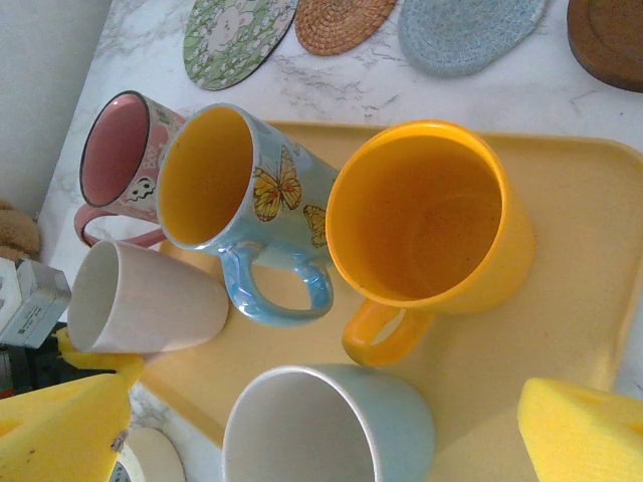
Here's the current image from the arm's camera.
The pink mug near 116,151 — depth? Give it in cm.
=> 30.8 cm.
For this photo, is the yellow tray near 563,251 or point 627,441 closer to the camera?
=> Point 627,441.
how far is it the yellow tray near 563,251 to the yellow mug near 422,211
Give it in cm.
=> 8.2 cm.
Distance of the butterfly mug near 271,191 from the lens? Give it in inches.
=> 8.2 in.
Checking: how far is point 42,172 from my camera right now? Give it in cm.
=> 65.3 cm.
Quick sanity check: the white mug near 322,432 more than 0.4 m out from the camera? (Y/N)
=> N.
